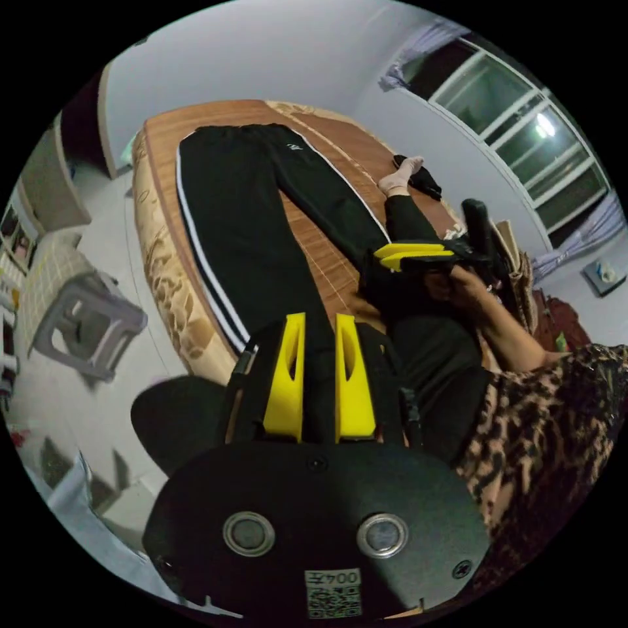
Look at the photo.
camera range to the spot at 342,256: 535 mm
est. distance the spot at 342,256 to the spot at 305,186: 297 mm
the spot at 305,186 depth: 546 mm
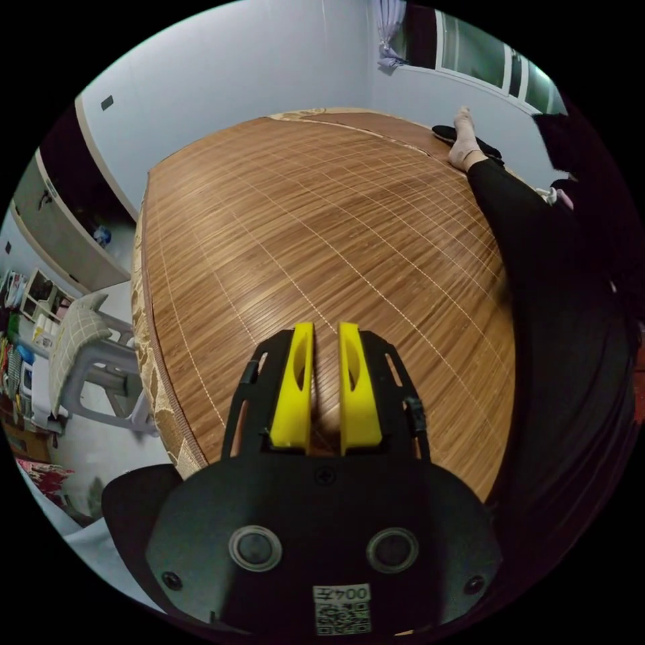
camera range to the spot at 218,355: 206 mm
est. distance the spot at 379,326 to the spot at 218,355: 197 mm
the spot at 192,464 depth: 156 mm
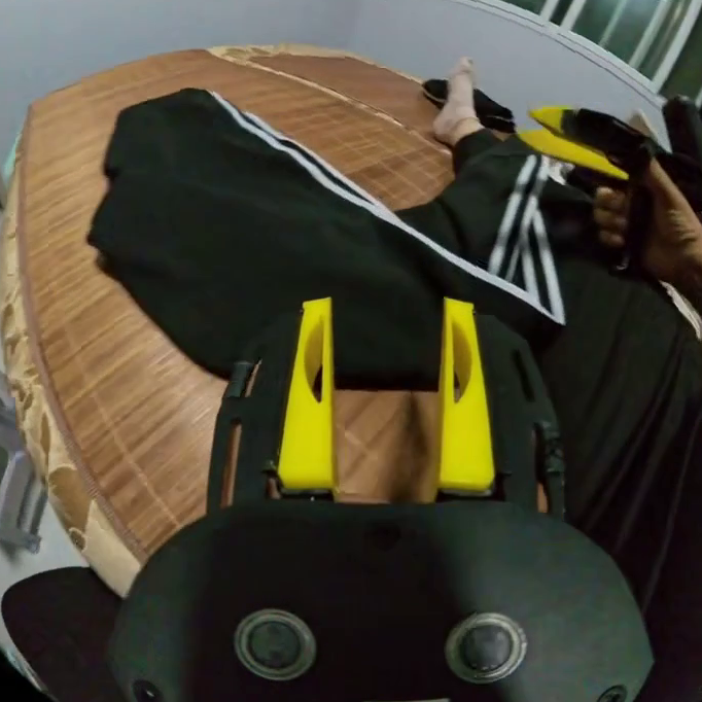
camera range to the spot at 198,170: 371 mm
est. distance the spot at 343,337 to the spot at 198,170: 365 mm
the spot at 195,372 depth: 264 mm
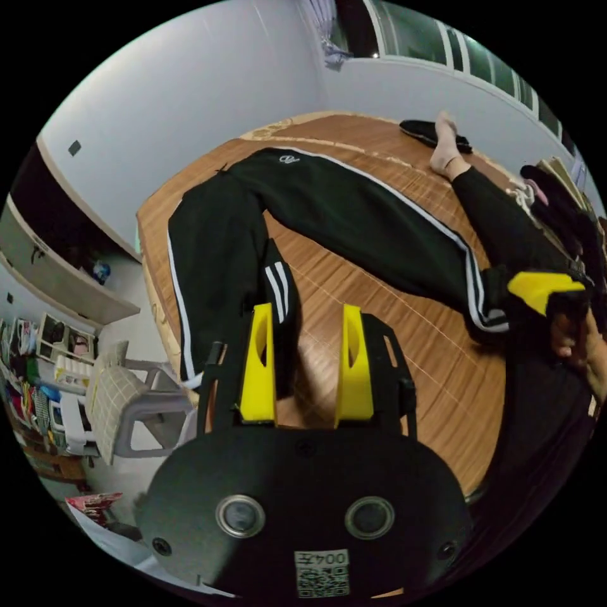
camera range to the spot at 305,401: 265 mm
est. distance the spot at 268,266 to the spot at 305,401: 263 mm
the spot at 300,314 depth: 326 mm
